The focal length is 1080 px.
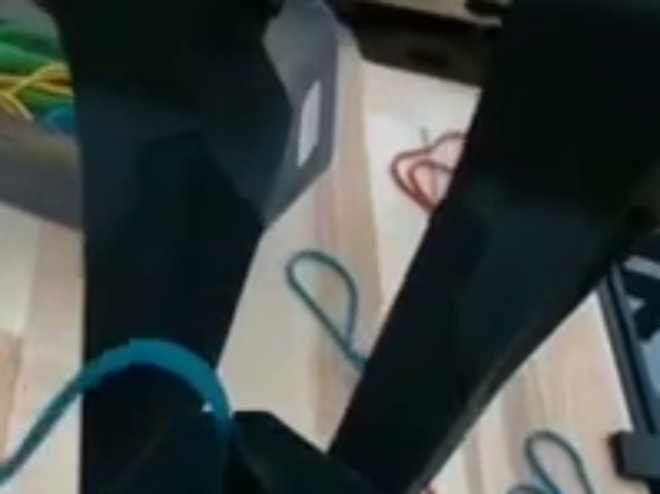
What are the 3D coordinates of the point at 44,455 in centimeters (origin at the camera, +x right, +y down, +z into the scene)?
(-11.3, 8.3, 41.2)

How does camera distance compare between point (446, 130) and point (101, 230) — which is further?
point (446, 130)

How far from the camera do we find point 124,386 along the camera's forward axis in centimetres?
12.3

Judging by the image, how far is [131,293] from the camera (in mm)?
124

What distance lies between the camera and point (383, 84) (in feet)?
2.253

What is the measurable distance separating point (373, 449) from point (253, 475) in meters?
0.031

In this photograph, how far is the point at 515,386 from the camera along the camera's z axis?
568mm

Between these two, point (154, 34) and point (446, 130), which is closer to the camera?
point (154, 34)

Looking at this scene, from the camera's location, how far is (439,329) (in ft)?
0.383

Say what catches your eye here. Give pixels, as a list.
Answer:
- teal band (54, 409)

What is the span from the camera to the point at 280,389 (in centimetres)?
49.2

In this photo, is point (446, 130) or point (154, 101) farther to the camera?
point (446, 130)

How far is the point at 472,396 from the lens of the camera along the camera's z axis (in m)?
0.116

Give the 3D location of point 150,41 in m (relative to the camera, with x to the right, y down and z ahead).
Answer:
(-0.021, -0.023, 0.121)

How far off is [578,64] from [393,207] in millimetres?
503

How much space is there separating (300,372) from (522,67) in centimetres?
40.3

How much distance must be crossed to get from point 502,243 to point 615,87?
1.9 cm

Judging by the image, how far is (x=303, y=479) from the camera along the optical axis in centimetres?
8.9
